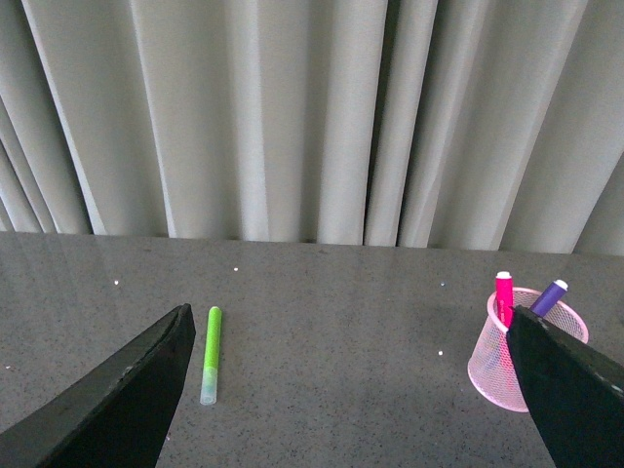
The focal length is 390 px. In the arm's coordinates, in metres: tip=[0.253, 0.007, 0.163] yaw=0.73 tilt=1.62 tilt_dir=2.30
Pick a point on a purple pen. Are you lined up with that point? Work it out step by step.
Purple pen: pixel (558, 288)
Where the gripper would land if lowered straight down: below the image
Gap right in the image ≈ 0.232 m
Gap up in the image ≈ 0.225 m
Image right, in the arm's axes = (cos(yaw), sin(yaw)) = (cos(0.73), sin(0.73)) = (0.745, 0.667)
Image up, in the arm's axes = (-sin(yaw), cos(yaw)) = (-0.667, 0.745)
Move = gap right × image right + gap up × image up = 0.232 × (0.745, 0.667) + 0.225 × (-0.667, 0.745) = (0.023, 0.322) m
Target = tip + move = (0.253, 0.007) + (0.023, 0.322) = (0.276, 0.329) m
Length of the move = √(0.023² + 0.322²) = 0.323 m
Lined up (within 0.02 m)? 0.323 ≥ 0.02, so no
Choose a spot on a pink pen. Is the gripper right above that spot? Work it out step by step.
Pink pen: pixel (503, 278)
Where the gripper would land if lowered straight down: below the image
Gap right in the image ≈ 0.177 m
Gap up in the image ≈ 0.225 m
Image right, in the arm's axes = (cos(yaw), sin(yaw)) = (cos(0.73), sin(0.73)) = (0.745, 0.667)
Image up, in the arm's axes = (-sin(yaw), cos(yaw)) = (-0.667, 0.745)
Move = gap right × image right + gap up × image up = 0.177 × (0.745, 0.667) + 0.225 × (-0.667, 0.745) = (-0.018, 0.286) m
Target = tip + move = (0.253, 0.007) + (-0.018, 0.286) = (0.235, 0.293) m
Length of the move = √((-0.018)² + 0.286²) = 0.287 m
Lined up (within 0.02 m)? 0.287 ≥ 0.02, so no
